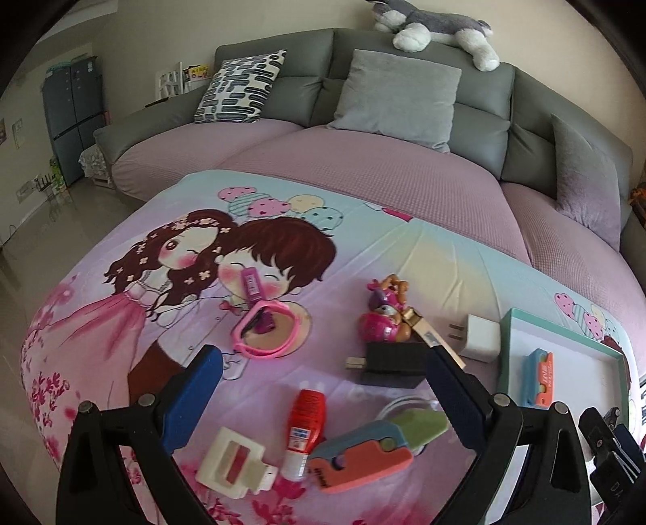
<question>Find out if the surface at 317,135 is farther than 2000 millimetres from the camera
(yes/no)</question>
<answer>no</answer>
<question>I want to know how far the red-capped tube at 303,432 is from the camera. Measure in mm. Reply in plain English.</question>
<answer>Somewhere near 155 millimetres.</answer>
<question>What's the distance from my viewpoint to the surface at 350,146? Measure in mm. Reply in plain English.</question>
<answer>I'd say 594 millimetres.</answer>
<question>whether the black charger at 393,359 is farther from the viewer than the worktop at 169,282
(yes/no)</question>
<answer>no</answer>
<question>Compute the norm of the vector from the surface at 350,146 to the worktop at 169,282. Measure in mm. Reply in plain English.</question>
<answer>The distance is about 553 millimetres.</answer>
<question>Find the distance between the white clip-like block at 234,464 and the camera. Measure in mm. Reply in plain English.</question>
<answer>The depth is 131 millimetres.</answer>
<question>Compared with the orange-blue-green folding toy at 372,452, is the pink puppy figurine at 384,315 closer to the camera? (yes/no)</question>
<answer>no</answer>
